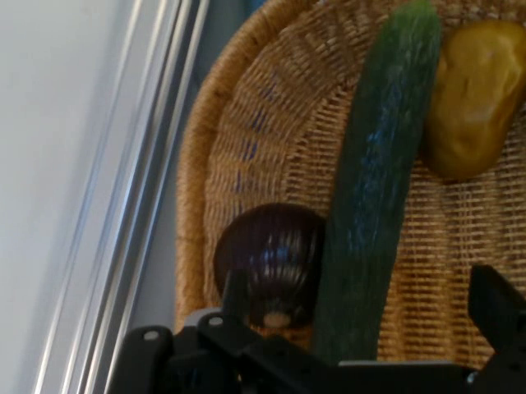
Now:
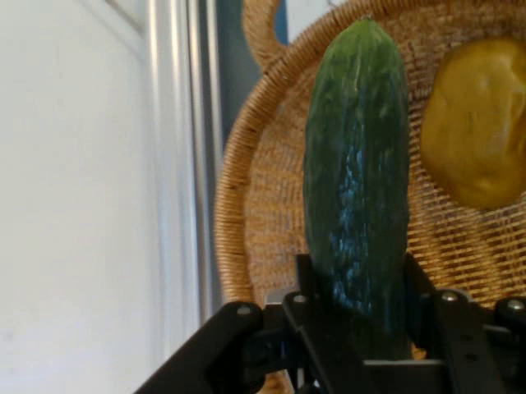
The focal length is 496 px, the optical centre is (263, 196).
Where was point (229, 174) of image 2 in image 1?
[219, 77]
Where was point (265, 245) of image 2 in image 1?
[226, 167]
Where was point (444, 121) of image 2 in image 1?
[442, 82]
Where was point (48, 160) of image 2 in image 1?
[6, 23]
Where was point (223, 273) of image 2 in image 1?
[179, 179]
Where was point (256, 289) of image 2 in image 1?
[207, 206]
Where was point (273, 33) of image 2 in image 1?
out of view
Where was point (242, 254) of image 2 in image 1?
[204, 166]
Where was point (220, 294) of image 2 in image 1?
[149, 219]
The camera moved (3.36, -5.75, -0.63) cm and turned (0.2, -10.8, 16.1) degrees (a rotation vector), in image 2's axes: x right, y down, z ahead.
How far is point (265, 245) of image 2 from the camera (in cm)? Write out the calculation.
Same point in image 1: (226, 167)
Lens distortion: small
With the camera's turn undone = (226, 167) rotated by (-0.2, 10.8, -16.1) degrees = (312, 167)
Disparity in y = 167 - 245 = -78 px
Pixels from centre = 167 - 196 = -29 px
Depth = (focal length * move down - pixels from centre * move ahead) / disparity = (496 * (-5.75) - (-29) * (-0.63)) / (-78) = (-2852 - 18.27) / (-78) = -2870.27 / (-78) = 36.8 cm
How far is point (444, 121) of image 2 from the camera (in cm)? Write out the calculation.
Same point in image 1: (442, 82)
Lens distortion: small
With the camera's turn undone = (442, 82) rotated by (-0.2, 10.8, -16.1) degrees = (512, 11)
Disparity in y = 11 - 121 = -110 px
Pixels from centre = 11 - 196 = -185 px
Depth = (focal length * move down - pixels from centre * move ahead) / disparity = (496 * (-5.75) - (-185) * (-0.63)) / (-110) = (-2852 - 116.55) / (-110) = -2968.55 / (-110) = 27.0 cm
